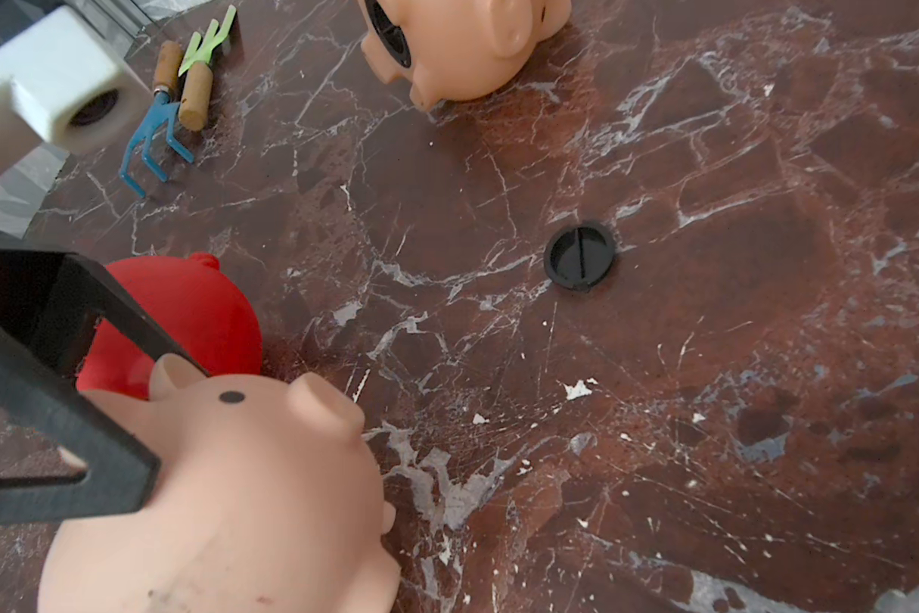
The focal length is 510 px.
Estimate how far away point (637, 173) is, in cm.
26.4
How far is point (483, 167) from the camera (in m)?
0.31
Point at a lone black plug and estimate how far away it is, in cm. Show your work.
Pixel: (579, 256)
Edges: (549, 278), (611, 234)
Apparent span = √((611 - 549)² + (278 - 234)²) = 76 px
Real span ≈ 3.6 cm
Depth = focal length · real span / apparent span = 510 · 3.6 / 76 = 24.2 cm
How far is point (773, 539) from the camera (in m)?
0.18
